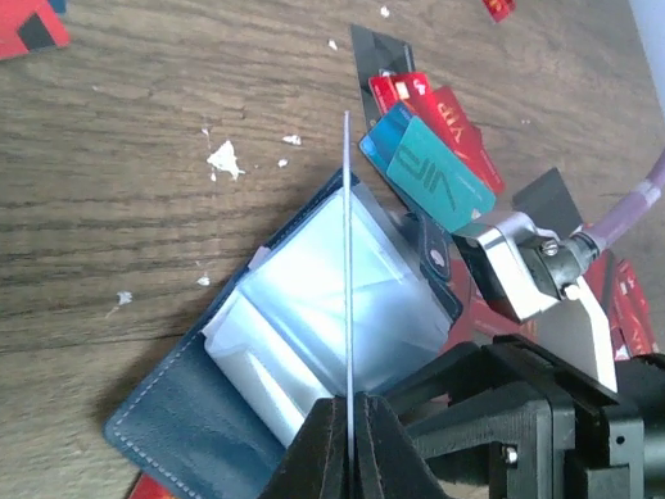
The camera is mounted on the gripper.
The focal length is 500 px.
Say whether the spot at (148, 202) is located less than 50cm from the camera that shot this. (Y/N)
Y

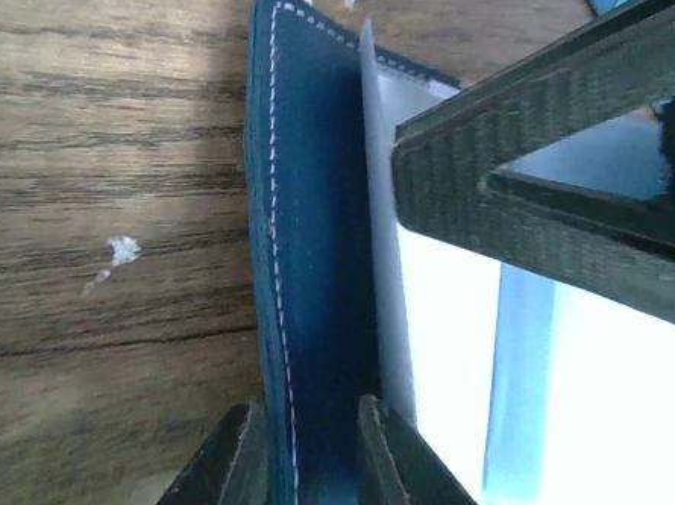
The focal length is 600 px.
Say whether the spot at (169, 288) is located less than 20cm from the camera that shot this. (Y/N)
Y

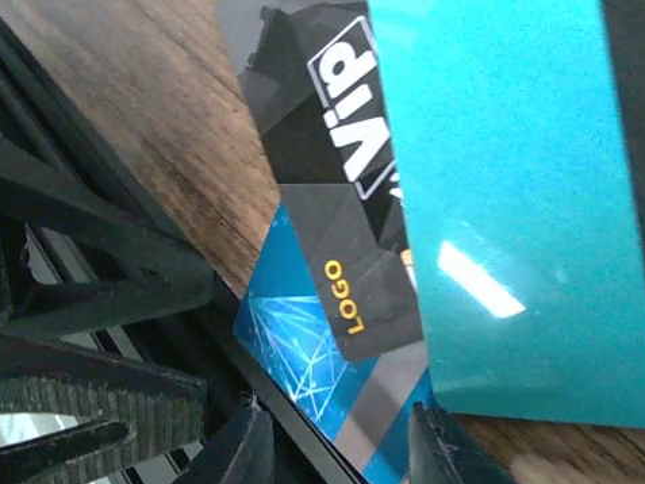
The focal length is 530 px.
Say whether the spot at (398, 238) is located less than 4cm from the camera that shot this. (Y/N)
N

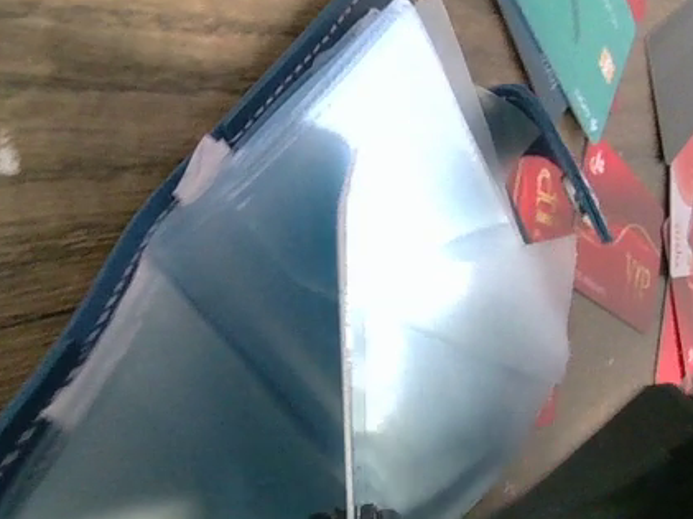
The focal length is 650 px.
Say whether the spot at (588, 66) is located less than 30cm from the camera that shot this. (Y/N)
Y

